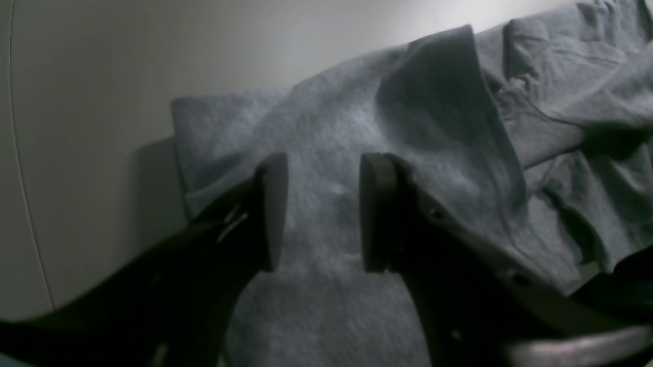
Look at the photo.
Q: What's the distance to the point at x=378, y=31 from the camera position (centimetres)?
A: 22.5
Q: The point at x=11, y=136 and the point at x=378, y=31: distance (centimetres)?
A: 25.8
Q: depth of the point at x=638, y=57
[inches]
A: 9.7
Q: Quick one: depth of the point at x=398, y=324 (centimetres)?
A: 15.5
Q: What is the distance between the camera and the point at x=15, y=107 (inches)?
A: 6.6
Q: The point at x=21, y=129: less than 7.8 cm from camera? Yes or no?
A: no
